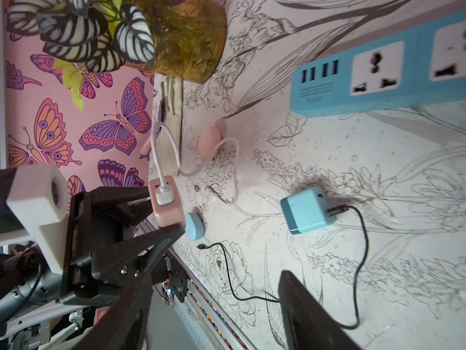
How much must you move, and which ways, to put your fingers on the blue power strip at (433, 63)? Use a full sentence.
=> Reaching the blue power strip at (433, 63) means the fingers travel 155 mm to the right, 89 mm up and 95 mm forward.
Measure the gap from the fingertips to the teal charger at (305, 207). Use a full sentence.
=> The distance separating the teal charger at (305, 207) from the fingertips is 159 mm.
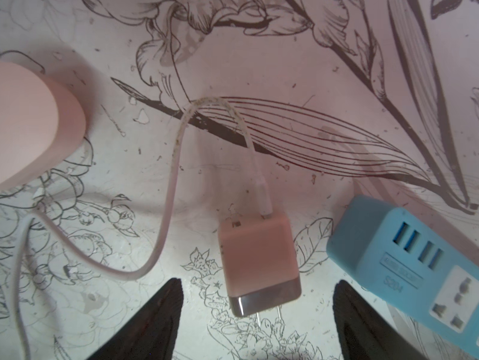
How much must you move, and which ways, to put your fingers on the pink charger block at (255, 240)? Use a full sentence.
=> Reaching the pink charger block at (255, 240) means the fingers travel 2 mm to the left, 12 mm up and 18 mm forward.
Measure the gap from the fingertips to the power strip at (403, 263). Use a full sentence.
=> The distance separating the power strip at (403, 263) from the fingertips is 88 mm.
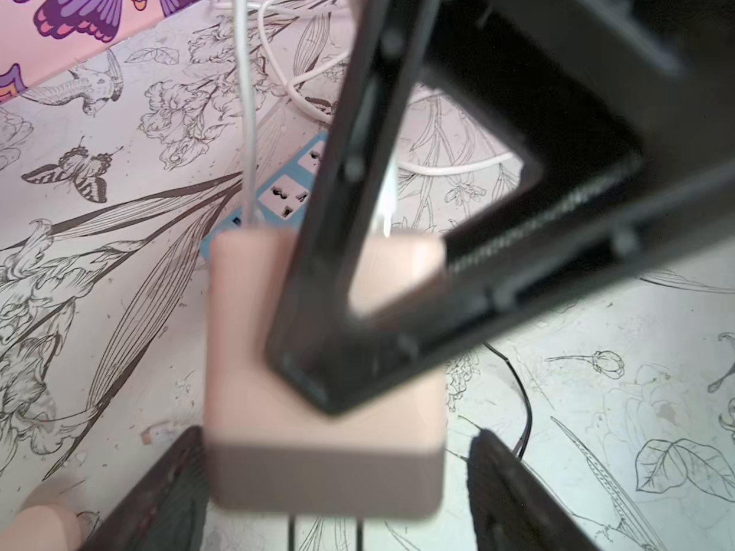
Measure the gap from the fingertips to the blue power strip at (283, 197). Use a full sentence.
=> The distance separating the blue power strip at (283, 197) from the fingertips is 260 mm.
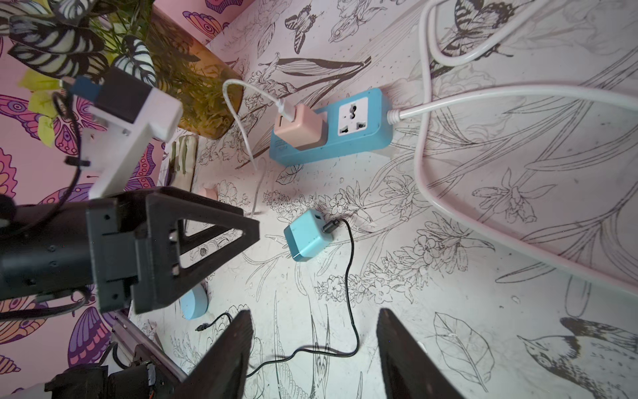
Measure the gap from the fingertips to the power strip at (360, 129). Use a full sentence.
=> The distance separating the power strip at (360, 129) from the fingertips is 180 mm.
